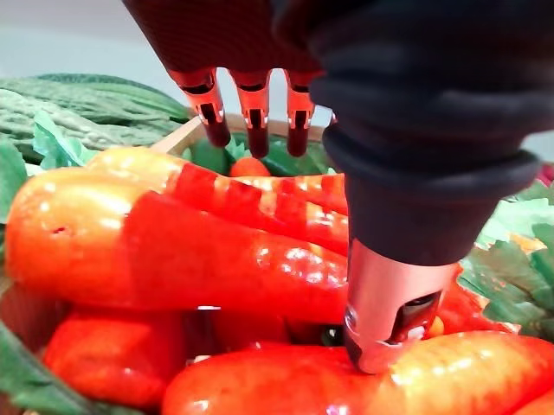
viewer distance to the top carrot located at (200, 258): 10.8 centimeters.
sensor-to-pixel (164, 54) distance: 8.6 centimeters.
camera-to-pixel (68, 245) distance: 9.7 centimeters.
